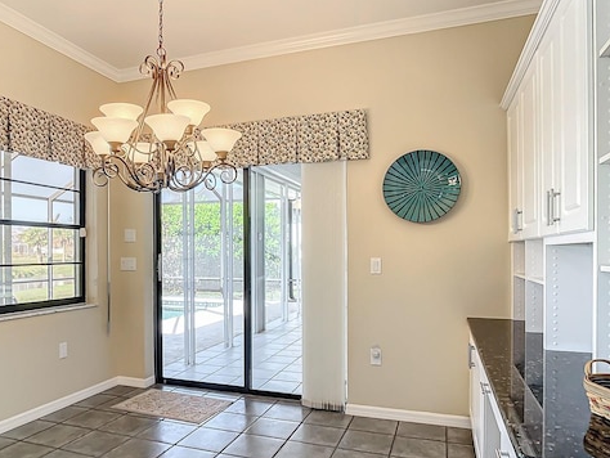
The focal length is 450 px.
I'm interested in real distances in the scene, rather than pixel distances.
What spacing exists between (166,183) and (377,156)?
5.72ft

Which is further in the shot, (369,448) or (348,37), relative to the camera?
(348,37)

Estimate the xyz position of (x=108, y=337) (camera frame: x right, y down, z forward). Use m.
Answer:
(-1.83, 1.02, 4.05)

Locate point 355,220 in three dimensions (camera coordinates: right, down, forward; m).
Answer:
(0.39, -0.06, 3.55)

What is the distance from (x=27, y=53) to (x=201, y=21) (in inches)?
52.2

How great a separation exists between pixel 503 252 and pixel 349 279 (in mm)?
1099

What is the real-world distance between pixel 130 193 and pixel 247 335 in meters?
1.71

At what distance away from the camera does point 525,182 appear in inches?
104

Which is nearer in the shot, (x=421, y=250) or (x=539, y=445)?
(x=539, y=445)

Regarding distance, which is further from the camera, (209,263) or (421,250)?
(209,263)

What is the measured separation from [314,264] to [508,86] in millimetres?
1790

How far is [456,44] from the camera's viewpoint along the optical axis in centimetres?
341

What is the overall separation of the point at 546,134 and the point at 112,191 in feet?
11.5

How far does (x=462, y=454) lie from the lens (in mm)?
2811

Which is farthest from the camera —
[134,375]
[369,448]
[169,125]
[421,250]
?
[134,375]

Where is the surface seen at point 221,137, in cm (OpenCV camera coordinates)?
(-42, -46, 228)

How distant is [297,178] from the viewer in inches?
162

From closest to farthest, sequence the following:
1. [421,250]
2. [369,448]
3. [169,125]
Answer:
[169,125]
[369,448]
[421,250]

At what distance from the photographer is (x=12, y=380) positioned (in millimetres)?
3070

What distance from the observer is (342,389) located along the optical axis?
11.5ft

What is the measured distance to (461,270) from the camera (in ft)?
10.9

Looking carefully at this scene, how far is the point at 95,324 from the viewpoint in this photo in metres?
3.90

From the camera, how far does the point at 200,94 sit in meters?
3.99
